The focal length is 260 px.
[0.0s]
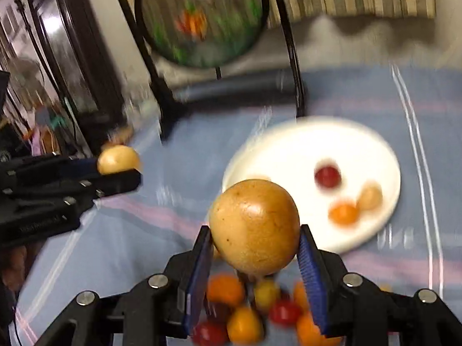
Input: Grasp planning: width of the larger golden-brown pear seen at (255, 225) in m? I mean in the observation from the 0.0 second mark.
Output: 0.040 m
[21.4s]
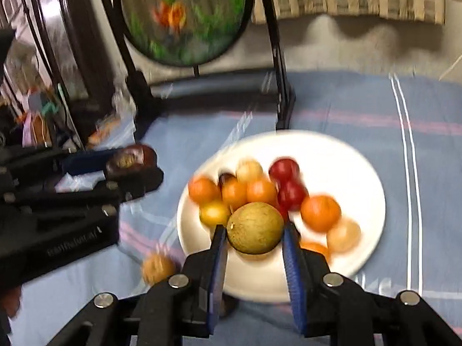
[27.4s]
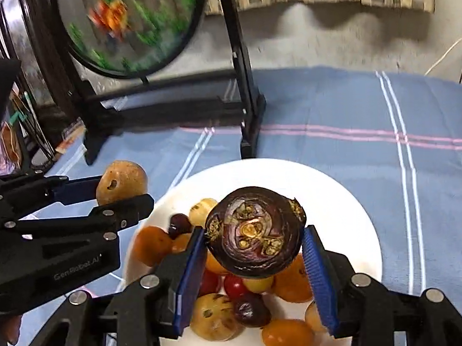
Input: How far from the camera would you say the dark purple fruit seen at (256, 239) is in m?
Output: 0.105 m
